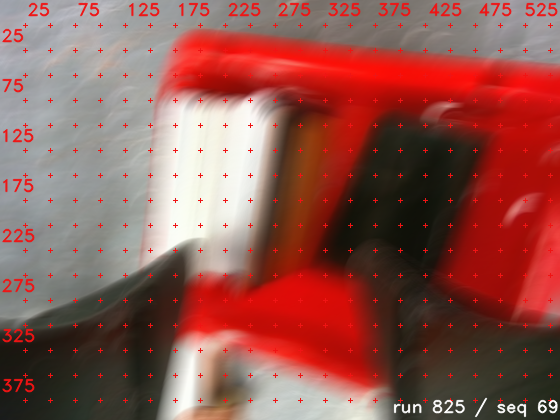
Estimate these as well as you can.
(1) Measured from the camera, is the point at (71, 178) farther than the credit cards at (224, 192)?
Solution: Yes.
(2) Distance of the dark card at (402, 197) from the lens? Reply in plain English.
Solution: Its depth is about 7.0 inches.
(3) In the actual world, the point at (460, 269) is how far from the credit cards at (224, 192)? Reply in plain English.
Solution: Roughly 4.8 inches in a straight line.
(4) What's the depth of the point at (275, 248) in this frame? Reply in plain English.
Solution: It's about 6.7 inches away.
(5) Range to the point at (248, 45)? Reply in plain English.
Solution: 4.7 inches.
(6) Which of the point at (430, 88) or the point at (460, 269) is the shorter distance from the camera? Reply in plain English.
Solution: The point at (430, 88) is the nearer one.
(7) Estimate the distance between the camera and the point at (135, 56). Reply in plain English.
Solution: 8.7 inches or so.
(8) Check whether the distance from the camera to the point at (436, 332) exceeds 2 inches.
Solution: Yes.
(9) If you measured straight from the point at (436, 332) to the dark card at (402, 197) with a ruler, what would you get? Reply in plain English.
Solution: approx 4.4 inches
